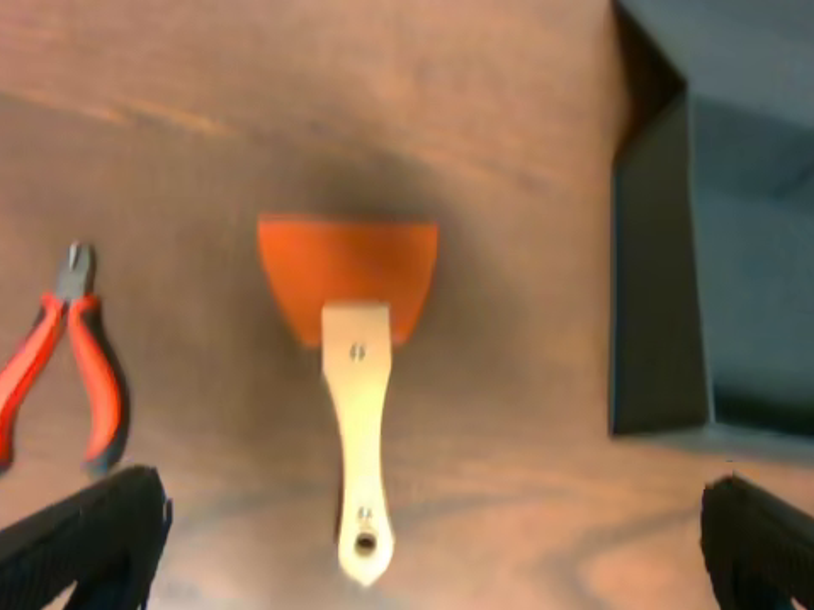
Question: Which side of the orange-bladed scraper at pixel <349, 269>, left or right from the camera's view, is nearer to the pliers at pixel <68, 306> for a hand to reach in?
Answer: left

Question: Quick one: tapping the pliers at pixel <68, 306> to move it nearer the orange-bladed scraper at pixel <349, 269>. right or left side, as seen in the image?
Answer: left

